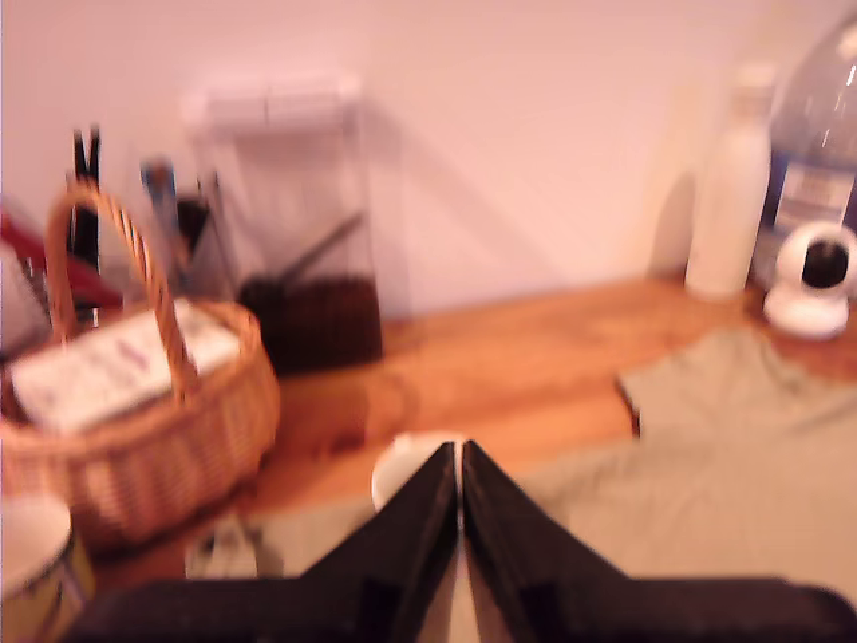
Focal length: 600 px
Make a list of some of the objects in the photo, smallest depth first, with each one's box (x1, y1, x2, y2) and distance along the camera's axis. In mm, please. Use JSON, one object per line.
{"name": "white and yellow mug", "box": [0, 494, 95, 643], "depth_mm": 365}
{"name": "wicker basket", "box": [0, 182, 280, 551], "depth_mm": 420}
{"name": "grey cloth", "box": [232, 330, 857, 642], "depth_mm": 499}
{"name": "white webcam", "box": [765, 222, 857, 340], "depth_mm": 628}
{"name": "large clear plastic bottle", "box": [753, 16, 857, 288], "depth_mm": 656}
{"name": "white bottle", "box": [686, 66, 775, 300], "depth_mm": 683}

